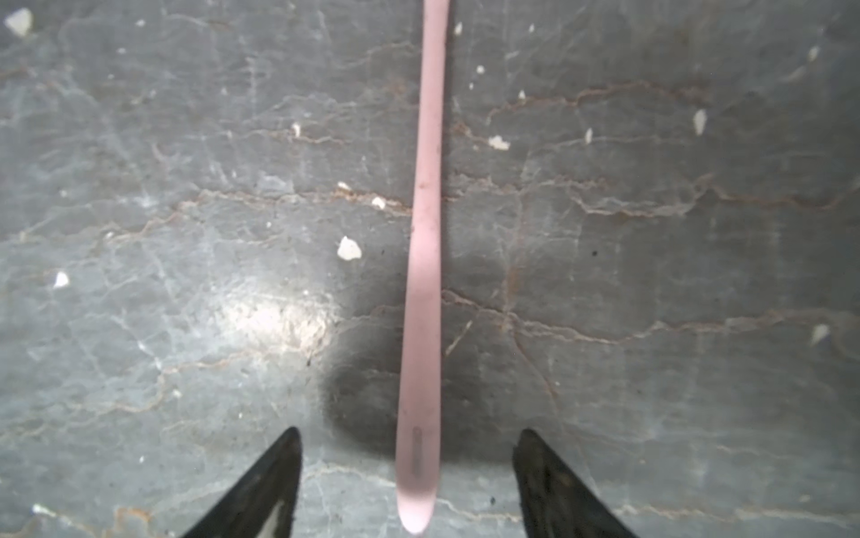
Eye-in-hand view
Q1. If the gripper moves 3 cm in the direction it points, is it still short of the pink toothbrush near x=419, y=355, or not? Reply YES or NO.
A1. NO

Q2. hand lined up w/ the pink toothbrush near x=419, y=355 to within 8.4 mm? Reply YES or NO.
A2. NO

